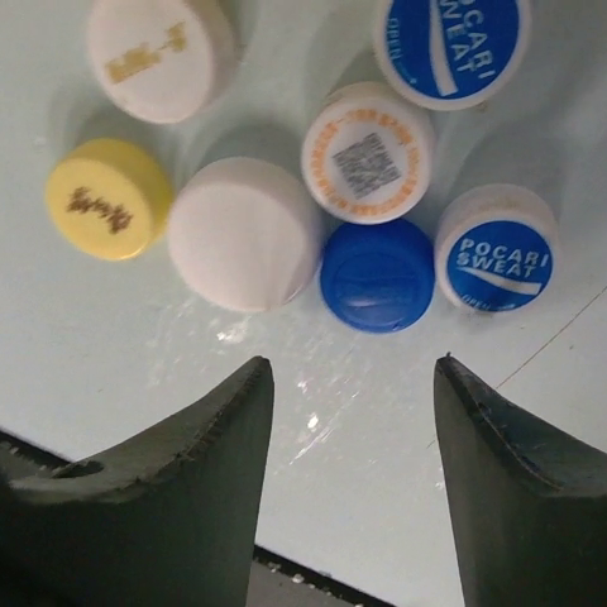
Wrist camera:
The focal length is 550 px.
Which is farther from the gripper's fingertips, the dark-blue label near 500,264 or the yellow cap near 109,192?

the yellow cap

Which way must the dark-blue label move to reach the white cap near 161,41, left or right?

left

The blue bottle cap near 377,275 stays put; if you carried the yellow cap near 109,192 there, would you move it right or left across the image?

right

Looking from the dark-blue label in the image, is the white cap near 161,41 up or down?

up

